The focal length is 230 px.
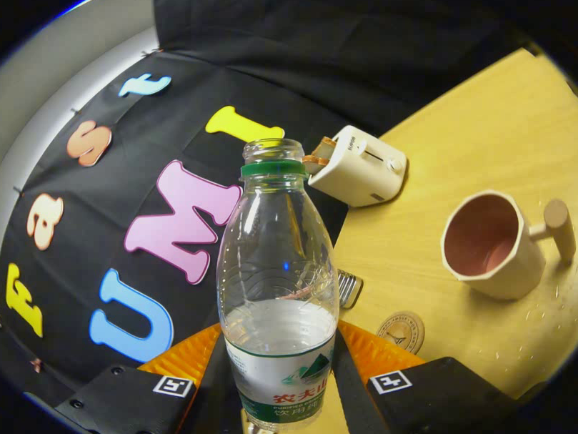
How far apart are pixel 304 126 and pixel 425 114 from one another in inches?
17.91

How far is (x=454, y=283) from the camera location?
0.236 meters

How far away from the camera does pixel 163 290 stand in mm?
561

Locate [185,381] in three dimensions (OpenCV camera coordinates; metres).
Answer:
(-0.040, 0.072, 0.061)

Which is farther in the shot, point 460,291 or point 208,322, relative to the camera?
point 208,322

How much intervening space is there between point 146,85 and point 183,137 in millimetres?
489

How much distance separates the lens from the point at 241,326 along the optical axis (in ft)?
0.296

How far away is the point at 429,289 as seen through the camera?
0.894 ft

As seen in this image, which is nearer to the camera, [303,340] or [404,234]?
[303,340]

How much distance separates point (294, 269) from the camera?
93mm

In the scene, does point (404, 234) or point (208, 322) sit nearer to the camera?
point (404, 234)

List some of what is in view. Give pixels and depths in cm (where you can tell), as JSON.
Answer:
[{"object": "clear ribbed plastic bottle", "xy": [278, 282]}, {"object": "round coaster", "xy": [401, 331], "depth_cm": 26.1}, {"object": "boxy toaster", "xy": [360, 166], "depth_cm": 42.8}, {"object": "smooth wooden table", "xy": [498, 125]}, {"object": "faceted cup", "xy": [494, 247]}]

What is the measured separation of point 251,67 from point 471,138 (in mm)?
969

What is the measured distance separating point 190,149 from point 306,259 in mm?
751

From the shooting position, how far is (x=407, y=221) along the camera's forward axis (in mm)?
413

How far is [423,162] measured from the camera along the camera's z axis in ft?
1.484

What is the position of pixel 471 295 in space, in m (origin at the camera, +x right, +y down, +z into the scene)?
(0.218, 0.102, 0.198)

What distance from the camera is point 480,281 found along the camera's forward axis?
11.8 cm
